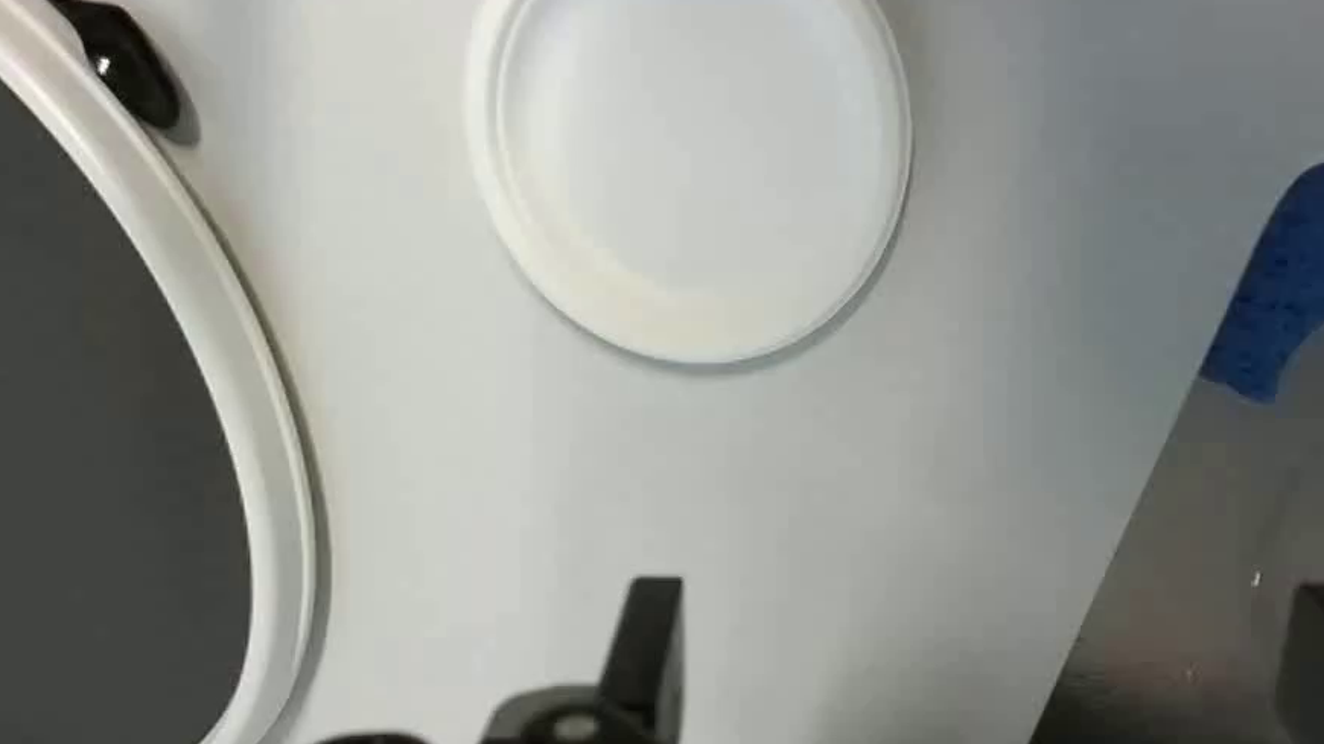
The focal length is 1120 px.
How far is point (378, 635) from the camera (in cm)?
50.8
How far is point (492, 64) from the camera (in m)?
0.369
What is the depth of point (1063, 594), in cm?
41.2
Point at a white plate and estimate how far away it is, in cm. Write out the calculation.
Location: (685, 79)
Opposite edges: (472, 159), (909, 159)
Size in the image = 909 - 472 = 437 px
Actual size ≈ 15.0 cm
Depth = focal length * actual size / size in the image = 1120 * 15.0 / 437 = 38.4 cm
